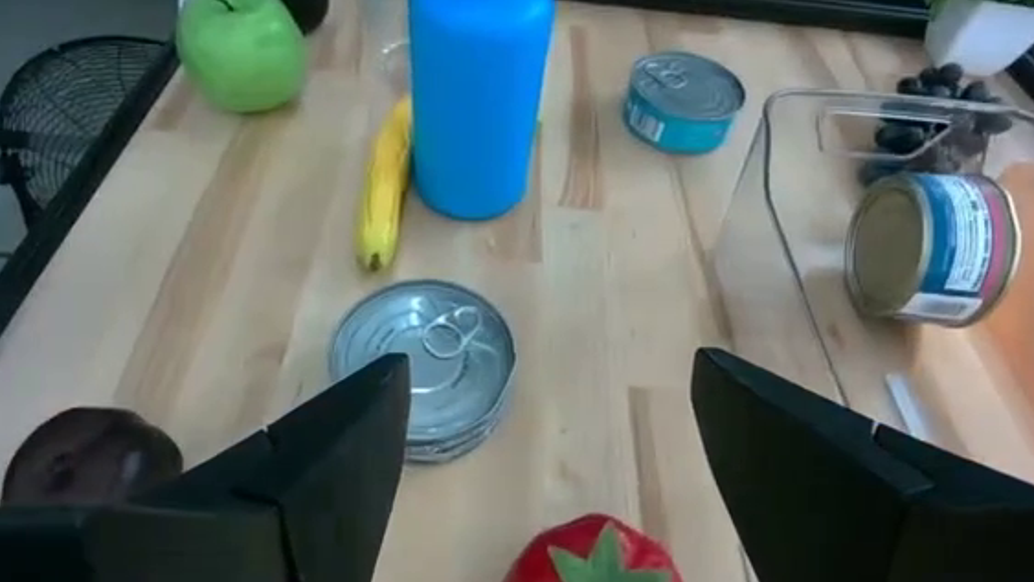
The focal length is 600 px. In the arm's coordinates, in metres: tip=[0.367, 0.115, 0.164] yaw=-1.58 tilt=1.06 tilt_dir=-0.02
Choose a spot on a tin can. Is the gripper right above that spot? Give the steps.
Tin can: pixel (684, 96)
Spot straight below the gripper: (526, 567)
Gap right in the image: about 0.119 m
Gap up in the image: about 0.324 m
Image right, in the arm's axes = (cos(yaw), sin(yaw)) = (cos(-1.58), sin(-1.58)) = (-0.009, -1.000)
Image up, in the arm's axes = (-sin(yaw), cos(yaw)) = (1.000, -0.009)
Move = gap right * image right + gap up * image up = 0.119 * (-0.009, -1.000) + 0.324 * (1.000, -0.009) = (0.323, -0.122) m
New position = tip + move = (0.367, 0.115) + (0.323, -0.122) = (0.690, -0.007) m
Distance to move = sqrt(0.323^2 + (-0.122)^2) = 0.345 m
Lined up (within 0.02 m)? 0.345 >= 0.02, so no
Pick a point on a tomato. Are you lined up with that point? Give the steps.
Tomato: pixel (594, 570)
Spot straight below the gripper: (526, 567)
Gap right in the image: about 0.022 m
Gap up in the image: about -0.002 m
Image right, in the arm's axes = (cos(yaw), sin(yaw)) = (cos(-1.58), sin(-1.58)) = (-0.009, -1.000)
Image up, in the arm's axes = (-sin(yaw), cos(yaw)) = (1.000, -0.009)
Move = gap right * image right + gap up * image up = 0.022 * (-0.009, -1.000) + (-0.002) * (1.000, -0.009) = (-0.002, -0.022) m
New position = tip + move = (0.367, 0.115) + (-0.002, -0.022) = (0.365, 0.093) m
Distance to move = sqrt((-0.002)^2 + (-0.022)^2) = 0.022 m
Lined up (within 0.02 m)? 0.022 >= 0.02, so no
